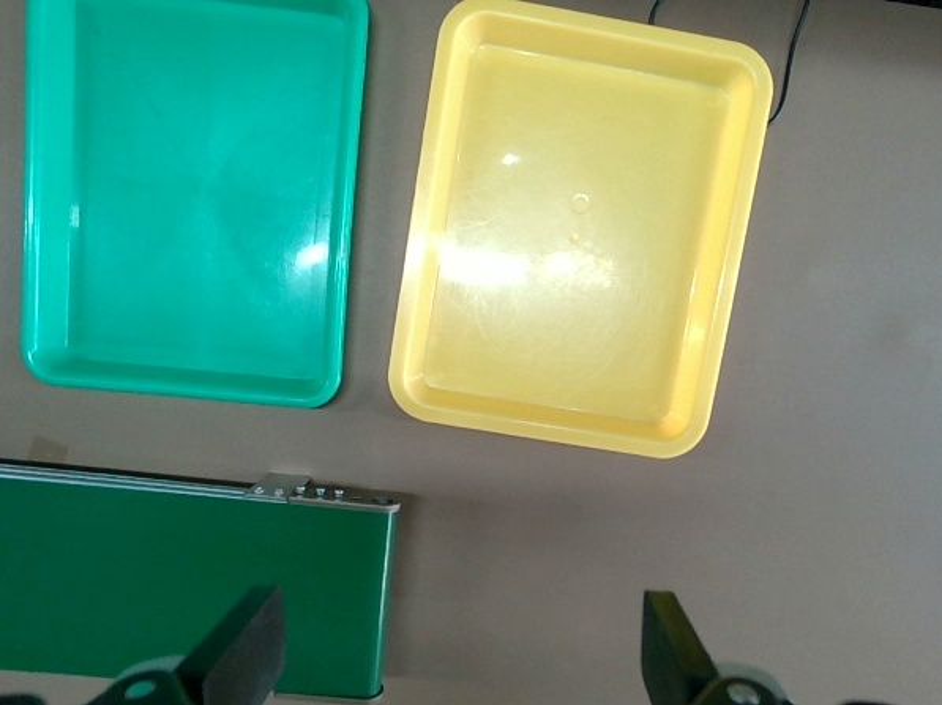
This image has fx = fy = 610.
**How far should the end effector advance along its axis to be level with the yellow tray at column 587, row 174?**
36.5 centimetres.

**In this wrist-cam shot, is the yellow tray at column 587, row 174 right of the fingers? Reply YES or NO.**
YES.

